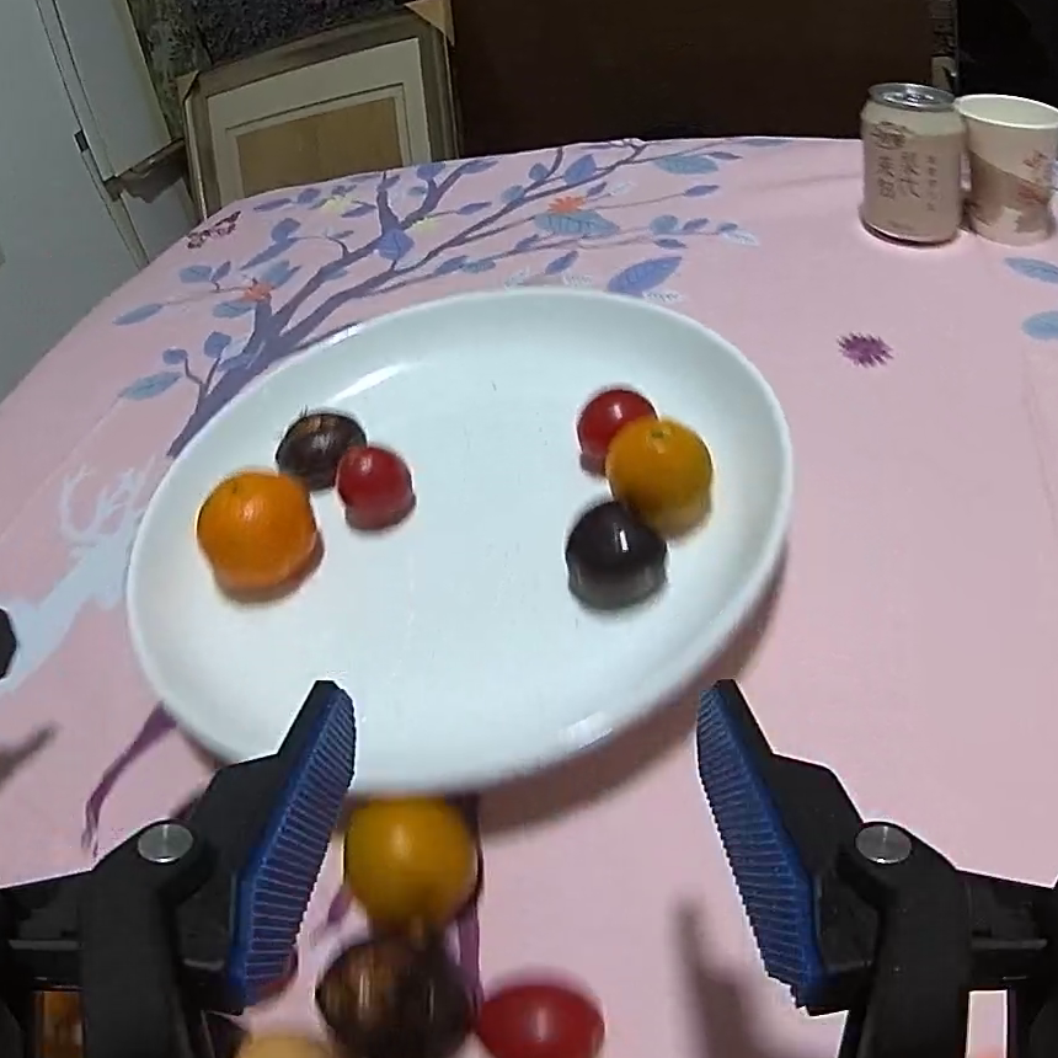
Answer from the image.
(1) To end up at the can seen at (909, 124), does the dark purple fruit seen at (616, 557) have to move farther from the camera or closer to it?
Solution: farther
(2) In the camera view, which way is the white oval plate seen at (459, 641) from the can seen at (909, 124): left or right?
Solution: left
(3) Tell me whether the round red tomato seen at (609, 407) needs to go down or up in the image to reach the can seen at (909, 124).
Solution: up
